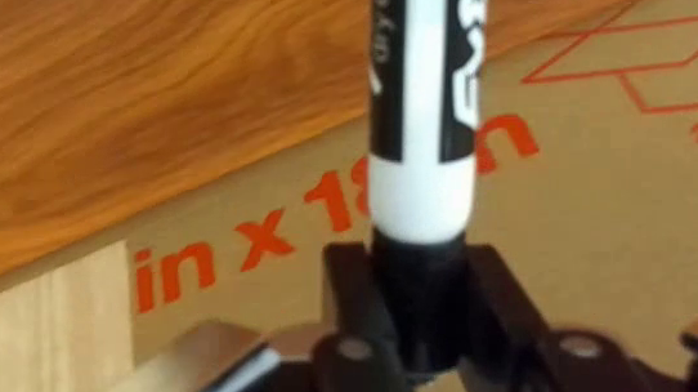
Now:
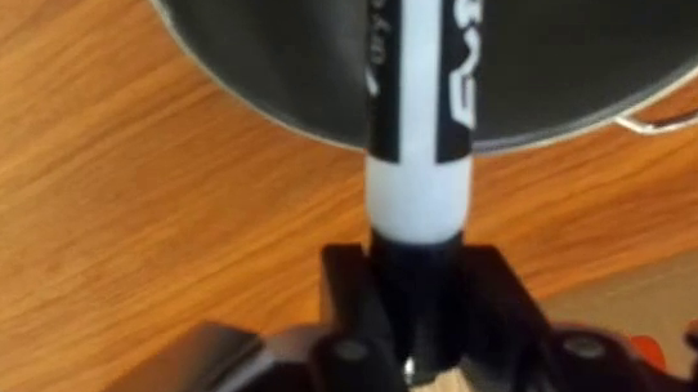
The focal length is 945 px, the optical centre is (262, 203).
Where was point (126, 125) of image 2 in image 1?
out of view
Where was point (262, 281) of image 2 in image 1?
out of view
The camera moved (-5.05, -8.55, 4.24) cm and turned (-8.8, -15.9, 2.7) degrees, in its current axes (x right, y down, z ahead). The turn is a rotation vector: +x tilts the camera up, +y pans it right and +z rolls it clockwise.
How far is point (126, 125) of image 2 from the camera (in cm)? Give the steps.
Match in image 1: out of view, so can't triangulate
Depth ≈ 27.4 cm
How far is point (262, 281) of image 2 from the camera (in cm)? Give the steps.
Match in image 1: out of view, so can't triangulate
Depth ≈ 33.5 cm
